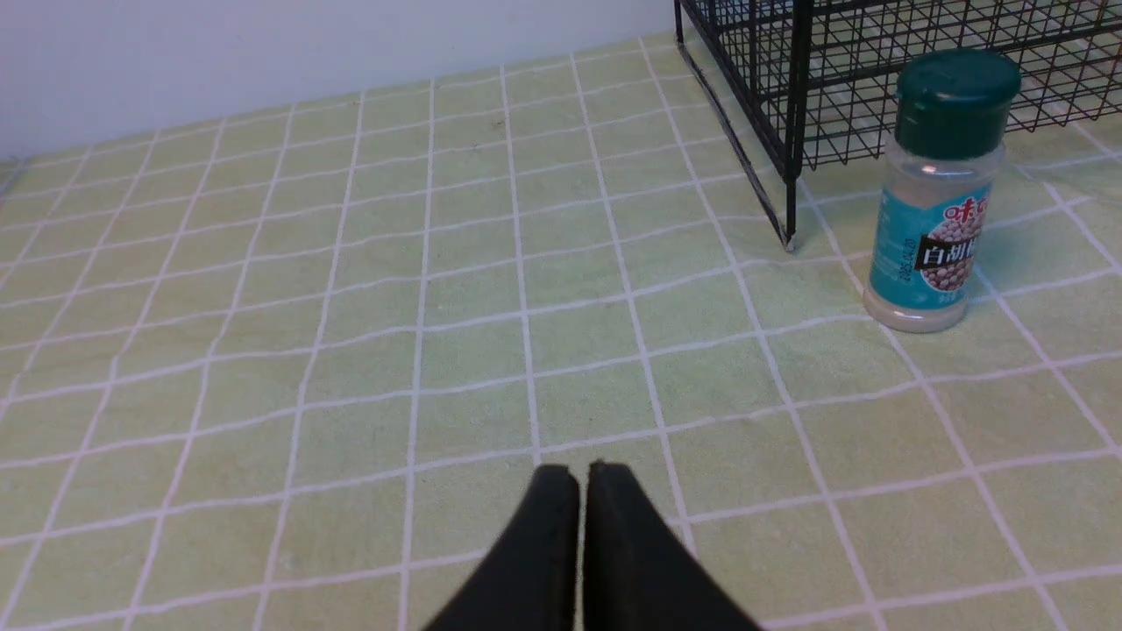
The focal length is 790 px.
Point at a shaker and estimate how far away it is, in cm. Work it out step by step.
Location: (937, 192)
Endpoints: (903, 330), (966, 49)
Size in the image = √((966 − 903)² + (330 − 49)²) = 288 px
True size ≈ 10.8 cm
Depth = focal length × true size ÷ size in the image = 790 × 10.8 ÷ 288 = 29.6 cm
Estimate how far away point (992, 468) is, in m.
0.27
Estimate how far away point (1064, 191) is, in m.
0.38
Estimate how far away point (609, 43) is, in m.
0.55
